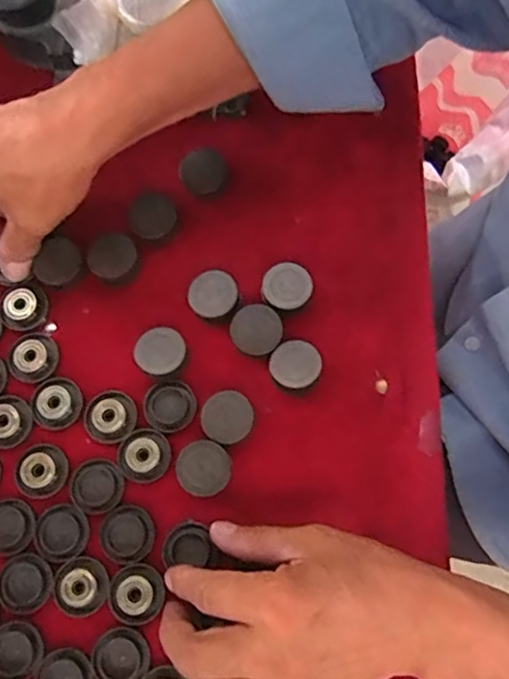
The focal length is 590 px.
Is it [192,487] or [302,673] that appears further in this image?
[192,487]

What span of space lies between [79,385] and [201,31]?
0.225m

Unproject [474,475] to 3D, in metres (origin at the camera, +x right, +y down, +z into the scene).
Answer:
(0.167, 0.103, 0.437)

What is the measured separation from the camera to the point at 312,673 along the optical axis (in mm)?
279

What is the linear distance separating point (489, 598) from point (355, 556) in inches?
2.72

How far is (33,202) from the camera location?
0.342m

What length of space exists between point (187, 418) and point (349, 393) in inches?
4.14

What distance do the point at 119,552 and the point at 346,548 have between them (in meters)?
0.140

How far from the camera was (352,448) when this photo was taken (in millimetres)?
369

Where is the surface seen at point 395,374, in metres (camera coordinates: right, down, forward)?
(0.092, 0.023, 0.381)

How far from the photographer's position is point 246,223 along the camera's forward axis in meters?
0.418

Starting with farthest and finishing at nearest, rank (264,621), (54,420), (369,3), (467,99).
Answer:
(467,99) → (54,420) → (369,3) → (264,621)

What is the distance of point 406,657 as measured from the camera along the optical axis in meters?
0.283

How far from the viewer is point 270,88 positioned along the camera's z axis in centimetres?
35.9

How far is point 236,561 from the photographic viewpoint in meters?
0.337

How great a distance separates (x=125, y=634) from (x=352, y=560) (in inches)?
5.73

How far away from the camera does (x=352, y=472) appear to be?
0.365 metres

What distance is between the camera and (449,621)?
0.281m

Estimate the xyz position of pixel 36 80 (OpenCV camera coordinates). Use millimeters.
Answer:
(-174, -207, 486)

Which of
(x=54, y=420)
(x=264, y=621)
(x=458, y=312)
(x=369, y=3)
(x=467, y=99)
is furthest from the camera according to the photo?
(x=467, y=99)

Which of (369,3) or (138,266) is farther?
(138,266)

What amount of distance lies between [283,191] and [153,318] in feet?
0.425

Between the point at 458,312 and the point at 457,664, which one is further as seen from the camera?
the point at 458,312
